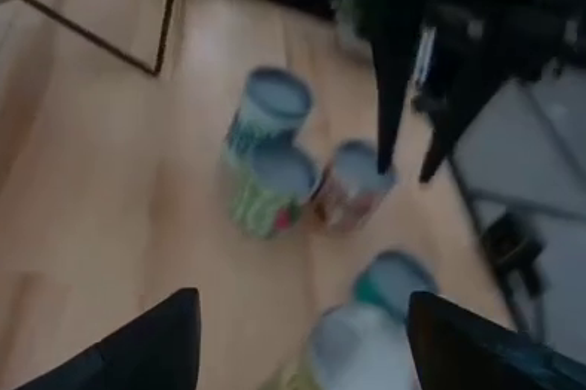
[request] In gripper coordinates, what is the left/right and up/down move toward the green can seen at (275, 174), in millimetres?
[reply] 7 millimetres to the left / 33 millimetres down.
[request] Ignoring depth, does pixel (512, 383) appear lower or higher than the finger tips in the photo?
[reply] Lower.
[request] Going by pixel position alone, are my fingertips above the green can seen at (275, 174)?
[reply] Nope.
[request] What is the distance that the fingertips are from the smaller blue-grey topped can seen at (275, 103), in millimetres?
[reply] Roughly 326 millimetres.
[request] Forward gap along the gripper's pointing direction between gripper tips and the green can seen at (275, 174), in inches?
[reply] Roughly 11.3 inches.
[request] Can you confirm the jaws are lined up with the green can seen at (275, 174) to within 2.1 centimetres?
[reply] Nope.
